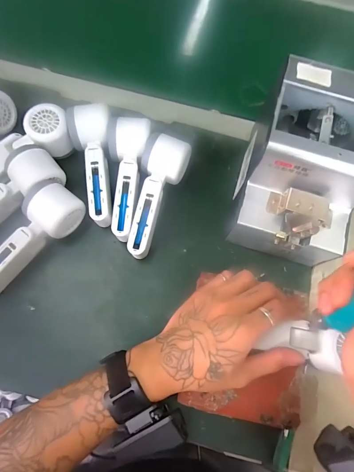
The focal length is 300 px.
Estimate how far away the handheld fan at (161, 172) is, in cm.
38.4
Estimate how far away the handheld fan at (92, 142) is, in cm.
39.7
